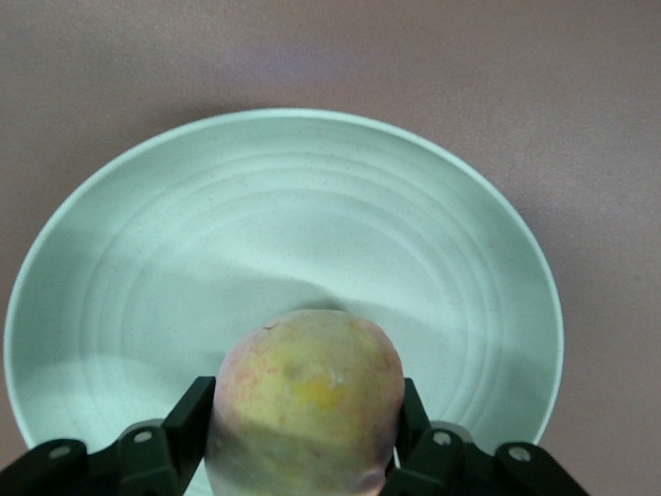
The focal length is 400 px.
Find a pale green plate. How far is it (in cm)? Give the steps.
Pixel: (240, 219)
Opposite edges: (18, 280), (552, 280)
Apparent size = 552 - 18 = 534 px
Actual size: about 19.8 cm
Distance from the camera = focal length * actual size / apparent size = 400 * 19.8 / 534 = 14.8 cm
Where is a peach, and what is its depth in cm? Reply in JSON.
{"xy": [308, 397], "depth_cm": 11.6}
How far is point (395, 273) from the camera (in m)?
0.17
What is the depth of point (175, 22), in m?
0.14
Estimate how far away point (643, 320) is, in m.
0.19
